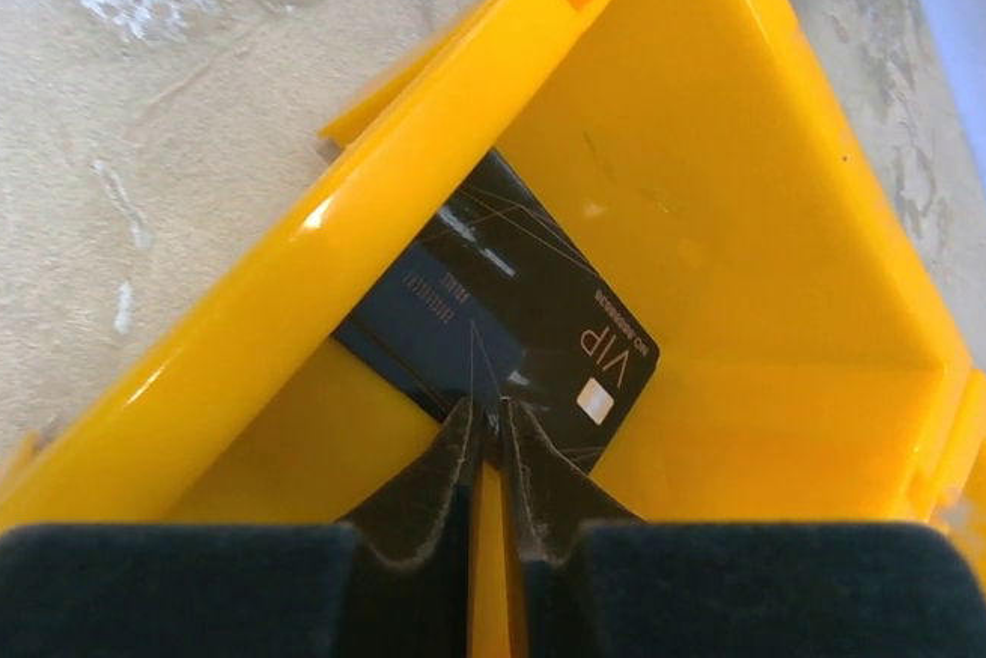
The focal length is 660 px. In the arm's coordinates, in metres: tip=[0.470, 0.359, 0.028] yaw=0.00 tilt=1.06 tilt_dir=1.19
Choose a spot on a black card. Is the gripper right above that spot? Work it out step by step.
Black card: at (491, 318)
Where the gripper would land: (465, 408)
Error right in the picture ≈ 0.003 m
Error up in the picture ≈ 0.021 m
Picture right, in the arm's axes = (cos(yaw), sin(yaw)) = (cos(0.00), sin(0.00)) = (1.000, 0.000)
Picture up, in the arm's axes = (-sin(yaw), cos(yaw)) = (0.000, 1.000)
Move = error right * picture right + error up * picture up = 0.003 * (1.000, 0.000) + 0.021 * (0.000, 1.000) = (0.003, 0.021) m
Target = tip + move = (0.470, 0.359) + (0.003, 0.021) = (0.473, 0.380) m
Length of the move = sqrt(0.003^2 + 0.021^2) = 0.021 m
Lined up (within 0.02 m)? 0.021 >= 0.02, so no
